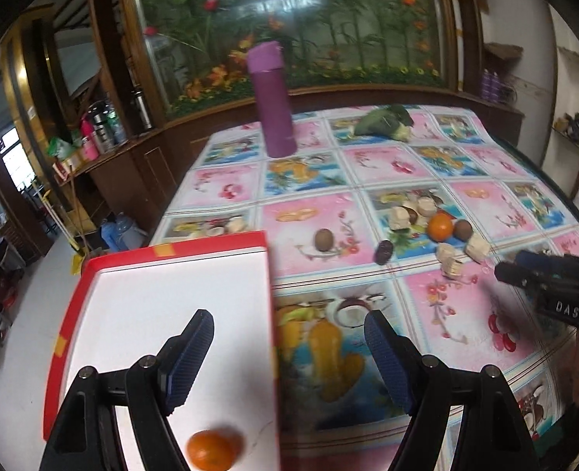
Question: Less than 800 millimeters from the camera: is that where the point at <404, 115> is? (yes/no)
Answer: Yes.

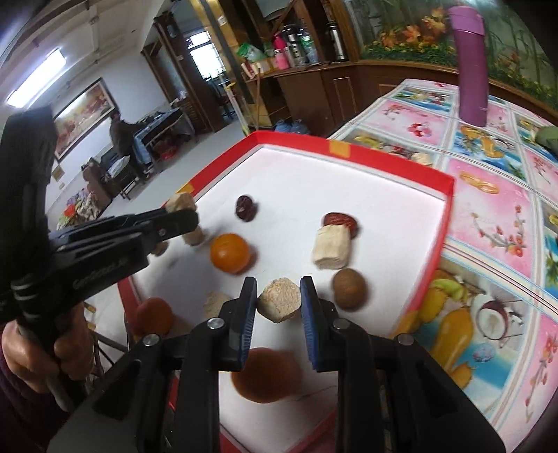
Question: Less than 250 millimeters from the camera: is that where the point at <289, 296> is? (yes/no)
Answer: Yes.

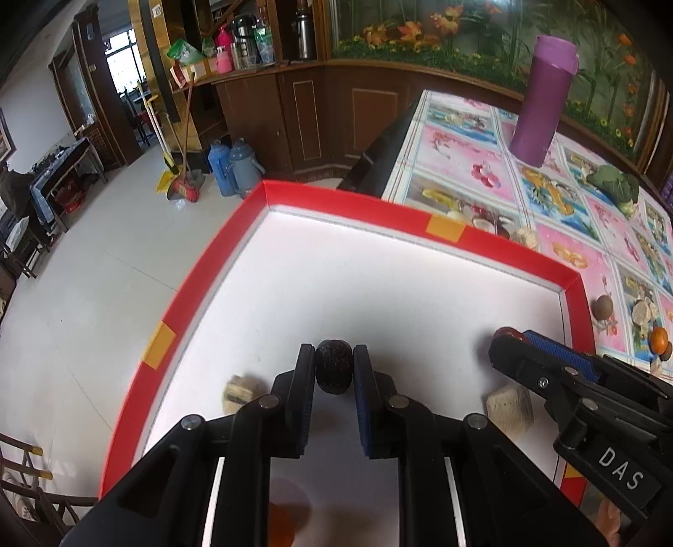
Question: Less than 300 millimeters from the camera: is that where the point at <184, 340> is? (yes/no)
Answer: Yes.

